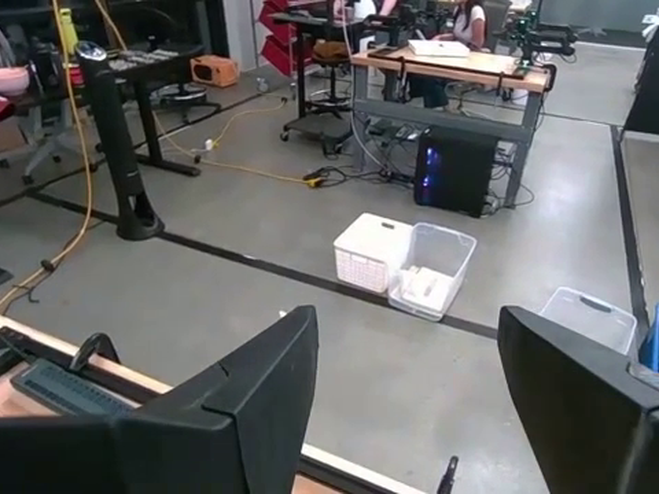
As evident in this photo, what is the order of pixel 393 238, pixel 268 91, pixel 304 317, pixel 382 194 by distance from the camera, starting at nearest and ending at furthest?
pixel 304 317 < pixel 393 238 < pixel 382 194 < pixel 268 91

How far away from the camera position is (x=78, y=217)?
3.00 m

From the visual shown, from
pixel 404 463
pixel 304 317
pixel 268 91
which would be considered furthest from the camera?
pixel 268 91

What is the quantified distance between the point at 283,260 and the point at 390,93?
1812 mm

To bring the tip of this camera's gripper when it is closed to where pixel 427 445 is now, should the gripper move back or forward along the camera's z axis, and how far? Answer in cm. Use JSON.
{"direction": "forward", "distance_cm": 154.1}

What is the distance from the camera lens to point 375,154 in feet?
12.32

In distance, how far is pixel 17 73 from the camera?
8.242 feet

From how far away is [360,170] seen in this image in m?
3.69

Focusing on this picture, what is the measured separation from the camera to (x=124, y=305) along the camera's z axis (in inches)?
90.99

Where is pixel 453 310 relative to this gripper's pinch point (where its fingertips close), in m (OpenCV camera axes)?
(0.627, 0.313, 2.171)

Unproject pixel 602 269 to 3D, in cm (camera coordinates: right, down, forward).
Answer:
(166.2, 13.8, 257.4)

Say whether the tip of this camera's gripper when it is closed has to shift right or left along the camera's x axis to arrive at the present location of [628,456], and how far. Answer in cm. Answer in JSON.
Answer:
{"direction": "right", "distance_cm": 2.1}

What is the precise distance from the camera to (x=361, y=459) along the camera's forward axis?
5.275 feet

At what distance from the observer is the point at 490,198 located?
3.31 meters

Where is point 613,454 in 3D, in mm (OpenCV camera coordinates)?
(42, 31, 62)

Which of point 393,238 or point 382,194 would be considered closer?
point 393,238

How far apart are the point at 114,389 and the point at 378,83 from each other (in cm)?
345.2

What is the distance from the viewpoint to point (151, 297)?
2363 millimetres

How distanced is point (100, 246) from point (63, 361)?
2163 millimetres

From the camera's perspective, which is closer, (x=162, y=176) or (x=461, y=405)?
(x=461, y=405)

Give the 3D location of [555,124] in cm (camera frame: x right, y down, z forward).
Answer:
(257.0, -140.1, 485.4)

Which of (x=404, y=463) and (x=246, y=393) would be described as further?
(x=404, y=463)

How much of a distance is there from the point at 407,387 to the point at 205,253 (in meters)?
1.45

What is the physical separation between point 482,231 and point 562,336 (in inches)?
119.35

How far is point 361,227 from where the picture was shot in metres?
2.54

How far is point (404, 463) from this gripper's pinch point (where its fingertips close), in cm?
168.4

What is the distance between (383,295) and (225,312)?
80.6cm
